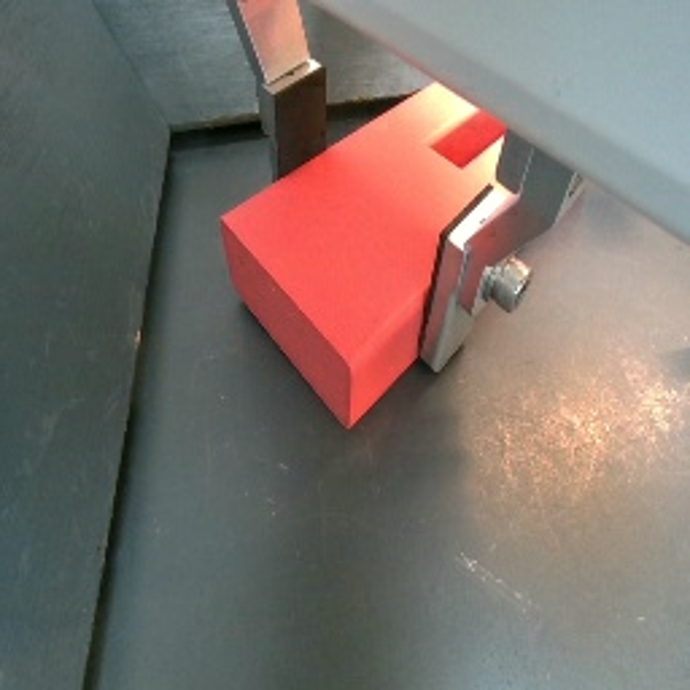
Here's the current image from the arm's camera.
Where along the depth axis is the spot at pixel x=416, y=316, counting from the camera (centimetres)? 12.3 cm.
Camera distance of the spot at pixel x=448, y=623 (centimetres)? 9.8 cm.
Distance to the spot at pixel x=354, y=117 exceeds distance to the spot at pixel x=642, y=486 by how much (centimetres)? 10.4 cm.
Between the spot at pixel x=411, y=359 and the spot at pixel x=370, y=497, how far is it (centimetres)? 3.7 cm.
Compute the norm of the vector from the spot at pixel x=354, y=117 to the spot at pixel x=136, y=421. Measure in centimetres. 15.7 cm.
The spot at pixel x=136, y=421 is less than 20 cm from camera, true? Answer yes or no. Yes.
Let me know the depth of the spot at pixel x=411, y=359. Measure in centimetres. 13.4 cm.
